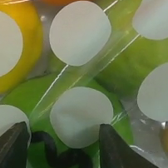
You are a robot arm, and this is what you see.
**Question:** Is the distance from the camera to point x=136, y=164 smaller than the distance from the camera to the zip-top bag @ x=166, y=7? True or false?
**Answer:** true

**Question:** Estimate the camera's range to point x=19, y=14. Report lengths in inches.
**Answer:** 5.4 inches

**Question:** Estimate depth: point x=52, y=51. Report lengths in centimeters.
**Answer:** 14.6 centimeters

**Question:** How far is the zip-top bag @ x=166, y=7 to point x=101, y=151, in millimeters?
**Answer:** 65 millimeters

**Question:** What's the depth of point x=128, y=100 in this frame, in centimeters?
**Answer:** 15.1 centimeters

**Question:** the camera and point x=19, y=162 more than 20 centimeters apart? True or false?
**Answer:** false

